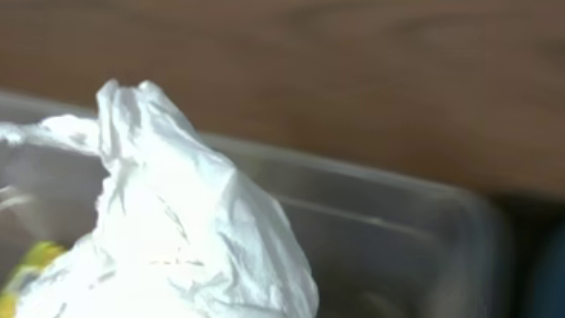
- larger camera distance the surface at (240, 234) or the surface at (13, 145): the surface at (13, 145)
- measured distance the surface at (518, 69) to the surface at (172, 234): 34 cm
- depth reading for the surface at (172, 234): 10 cm
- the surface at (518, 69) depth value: 37 cm
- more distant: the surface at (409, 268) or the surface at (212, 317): the surface at (409, 268)
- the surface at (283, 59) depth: 39 cm
